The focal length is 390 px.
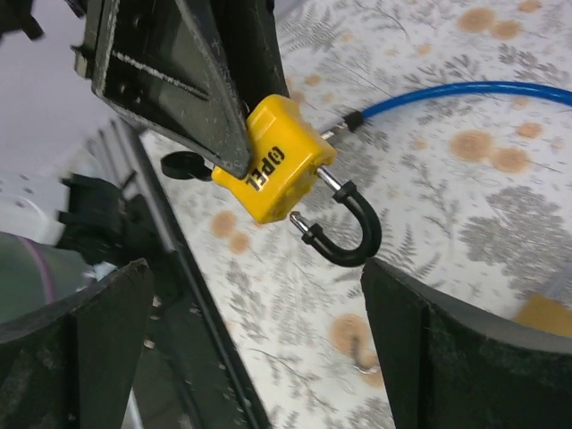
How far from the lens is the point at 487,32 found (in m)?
0.48

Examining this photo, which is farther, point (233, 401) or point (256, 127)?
point (233, 401)

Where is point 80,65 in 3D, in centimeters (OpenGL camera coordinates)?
(-9.4, 6.8, -17.0)

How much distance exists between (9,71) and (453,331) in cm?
71.6

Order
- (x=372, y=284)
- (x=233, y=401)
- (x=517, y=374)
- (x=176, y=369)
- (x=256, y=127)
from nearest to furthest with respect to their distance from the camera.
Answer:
(x=517, y=374) → (x=372, y=284) → (x=256, y=127) → (x=233, y=401) → (x=176, y=369)

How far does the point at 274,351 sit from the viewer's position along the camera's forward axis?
41.0 cm

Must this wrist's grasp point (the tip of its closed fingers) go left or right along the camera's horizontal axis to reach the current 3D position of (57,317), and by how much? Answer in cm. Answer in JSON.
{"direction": "left", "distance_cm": 4.0}

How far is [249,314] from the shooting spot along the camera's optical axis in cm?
43.9

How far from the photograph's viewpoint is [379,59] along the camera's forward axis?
0.52 metres

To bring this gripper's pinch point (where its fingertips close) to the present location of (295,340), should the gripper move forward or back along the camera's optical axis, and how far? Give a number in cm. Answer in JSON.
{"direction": "forward", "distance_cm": 25.8}

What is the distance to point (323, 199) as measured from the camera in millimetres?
465

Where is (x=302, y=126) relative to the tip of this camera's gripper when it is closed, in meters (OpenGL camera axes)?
(0.018, 0.056, -0.012)

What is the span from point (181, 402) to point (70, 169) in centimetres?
49.2

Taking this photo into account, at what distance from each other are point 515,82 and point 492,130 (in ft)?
0.19

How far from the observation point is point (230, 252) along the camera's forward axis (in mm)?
484

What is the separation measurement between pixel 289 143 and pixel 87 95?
63.4cm

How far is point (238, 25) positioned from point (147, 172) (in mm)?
462

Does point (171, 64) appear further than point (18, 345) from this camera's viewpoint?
Yes

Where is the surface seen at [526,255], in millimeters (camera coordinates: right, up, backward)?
(218, -37, -363)

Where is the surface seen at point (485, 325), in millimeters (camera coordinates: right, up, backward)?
(42, -24, -84)

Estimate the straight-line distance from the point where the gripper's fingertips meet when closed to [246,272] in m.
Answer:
0.32

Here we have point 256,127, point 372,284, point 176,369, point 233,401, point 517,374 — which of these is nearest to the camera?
point 517,374

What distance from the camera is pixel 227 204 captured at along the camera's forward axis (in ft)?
1.70

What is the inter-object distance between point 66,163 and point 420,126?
0.62m

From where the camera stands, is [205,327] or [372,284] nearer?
[372,284]

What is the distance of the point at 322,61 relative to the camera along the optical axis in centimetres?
56.3

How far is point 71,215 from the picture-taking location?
399mm
